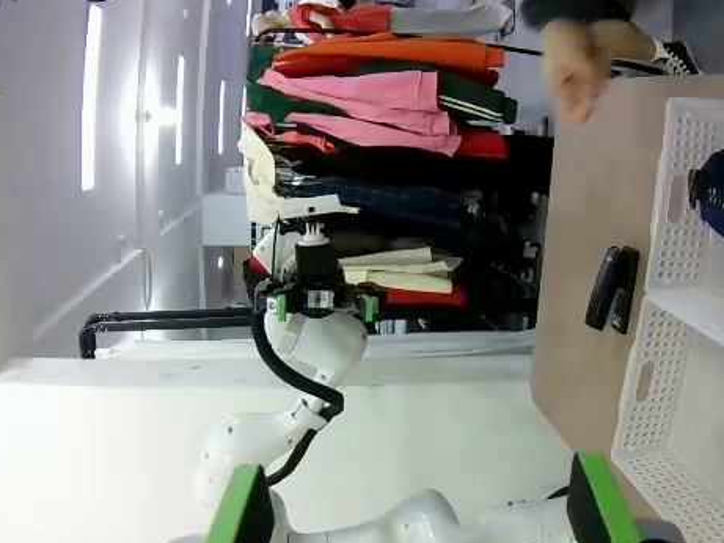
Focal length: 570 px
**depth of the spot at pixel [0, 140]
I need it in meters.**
2.04 m.

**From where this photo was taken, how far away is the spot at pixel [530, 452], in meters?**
2.17 m.

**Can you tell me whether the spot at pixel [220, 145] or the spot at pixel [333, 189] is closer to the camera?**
The spot at pixel [333, 189].

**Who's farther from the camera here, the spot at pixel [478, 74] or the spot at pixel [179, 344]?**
The spot at pixel [179, 344].

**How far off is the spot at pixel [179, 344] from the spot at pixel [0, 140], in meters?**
1.21 m.

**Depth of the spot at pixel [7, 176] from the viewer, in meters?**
2.13 m.

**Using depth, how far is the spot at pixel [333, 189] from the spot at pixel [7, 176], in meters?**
1.49 m.

